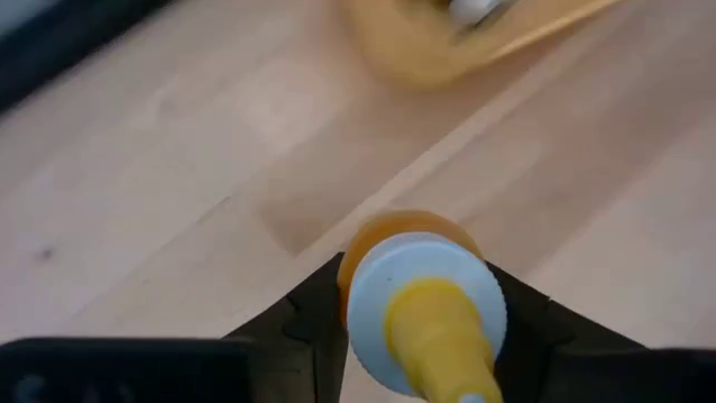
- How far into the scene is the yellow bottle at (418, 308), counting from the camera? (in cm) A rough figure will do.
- 6 centimeters.
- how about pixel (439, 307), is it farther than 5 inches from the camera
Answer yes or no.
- No.
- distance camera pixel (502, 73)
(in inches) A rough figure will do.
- 8 inches.
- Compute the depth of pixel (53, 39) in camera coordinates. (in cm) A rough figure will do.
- 17 centimeters.
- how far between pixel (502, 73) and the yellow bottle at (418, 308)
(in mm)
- 190 millimeters.
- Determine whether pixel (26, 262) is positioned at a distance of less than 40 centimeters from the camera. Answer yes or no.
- Yes.
